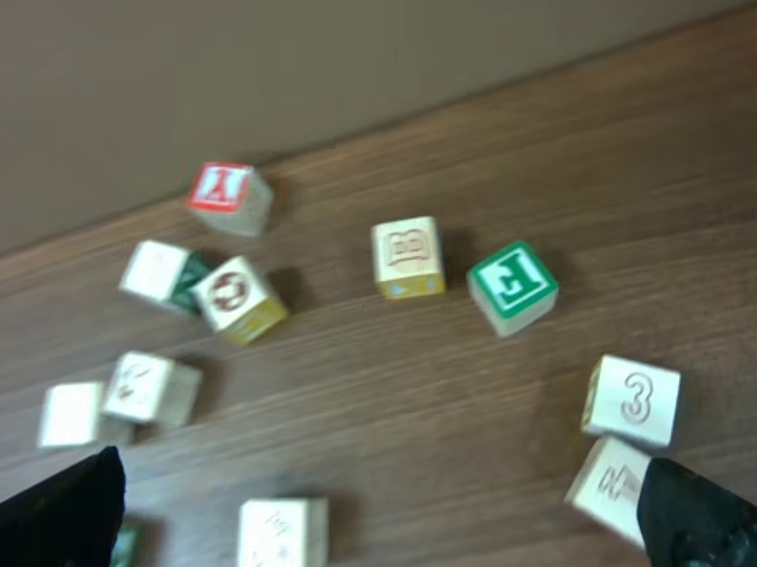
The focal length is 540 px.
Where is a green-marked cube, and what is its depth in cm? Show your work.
Position in the image: (513, 286)
Endpoints: (492, 256), (534, 320)
Size in the image = sqrt((534 - 492)**2 + (320 - 256)**2) = 77 px
Actual size ~ 3.6 cm
Distance = focal length * actual size / size in the image = 540 * 3.6 / 77 = 25.2 cm
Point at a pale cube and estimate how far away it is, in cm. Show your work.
Position in the image: (635, 389)
Endpoints: (625, 437), (639, 362)
Size in the image = sqrt((639 - 625)**2 + (437 - 362)**2) = 76 px
Actual size ~ 3.1 cm
Distance = focal length * actual size / size in the image = 540 * 3.1 / 76 = 22.0 cm
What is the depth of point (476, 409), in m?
0.261
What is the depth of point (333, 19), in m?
0.256
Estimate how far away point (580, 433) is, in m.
0.247
